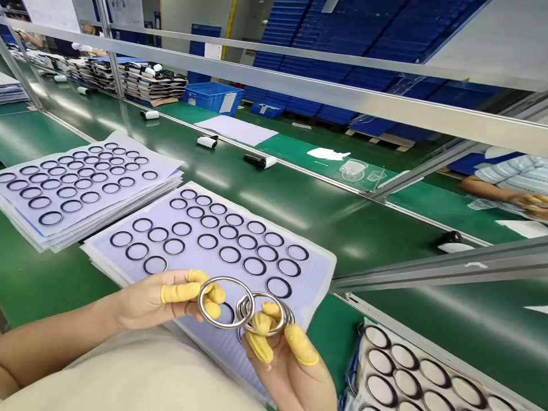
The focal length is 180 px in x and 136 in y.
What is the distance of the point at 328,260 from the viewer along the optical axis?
0.581 m

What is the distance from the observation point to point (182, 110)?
4.425ft

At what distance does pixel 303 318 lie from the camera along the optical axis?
1.453ft

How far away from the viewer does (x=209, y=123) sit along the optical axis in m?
1.280

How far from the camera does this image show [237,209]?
1.871 ft

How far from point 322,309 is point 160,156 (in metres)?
0.846

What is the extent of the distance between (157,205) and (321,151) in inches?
47.49

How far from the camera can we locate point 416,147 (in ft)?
15.938

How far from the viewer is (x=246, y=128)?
1339mm

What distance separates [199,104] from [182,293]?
1927 mm

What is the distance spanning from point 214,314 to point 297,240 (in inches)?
16.81

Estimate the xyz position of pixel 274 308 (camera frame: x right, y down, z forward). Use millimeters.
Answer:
(-2, 150, 223)

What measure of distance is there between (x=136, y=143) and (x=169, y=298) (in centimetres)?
79.8

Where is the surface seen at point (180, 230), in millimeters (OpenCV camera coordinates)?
(-234, 92, 432)

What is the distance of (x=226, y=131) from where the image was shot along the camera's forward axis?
1.223 m

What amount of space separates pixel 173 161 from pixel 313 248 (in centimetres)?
58.8

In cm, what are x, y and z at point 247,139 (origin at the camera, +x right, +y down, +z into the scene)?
(-16.2, -57.1, 120.5)

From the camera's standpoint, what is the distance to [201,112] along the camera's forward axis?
1445mm
